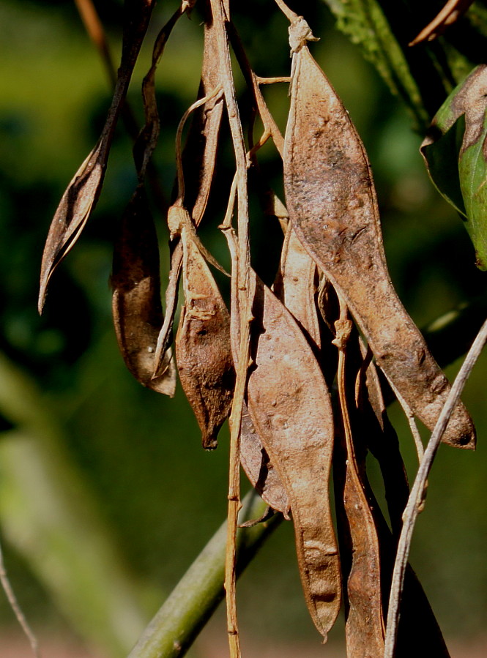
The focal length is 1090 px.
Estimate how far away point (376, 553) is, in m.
0.208
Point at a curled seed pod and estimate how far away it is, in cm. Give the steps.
Position in the image: (354, 241)
Edge pixels: (293, 59), (448, 443)
Size in pixels = sqrt((448 - 293)**2 + (443 - 59)**2) = 414 px
True size ~ 7.8 cm
Distance = focal length * true size / size in pixels = 1090 * 7.8 / 414 = 20.5 cm
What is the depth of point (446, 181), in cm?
23.2
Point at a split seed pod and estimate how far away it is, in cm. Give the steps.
Position in the image: (297, 443)
Edge pixels: (253, 276), (326, 633)
Size in pixels = sqrt((326 - 253)**2 + (633 - 276)**2) = 364 px
True size ~ 6.9 cm
Distance = focal length * true size / size in pixels = 1090 * 6.9 / 364 = 20.7 cm
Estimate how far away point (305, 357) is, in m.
0.205
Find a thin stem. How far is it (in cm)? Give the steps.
Position in the image: (179, 137)
Edge pixels: (179, 197), (218, 86)
Size in pixels = sqrt((218 - 179)**2 + (197 - 86)**2) = 118 px
True size ~ 2.4 cm
Distance = focal length * true size / size in pixels = 1090 * 2.4 / 118 = 22.2 cm
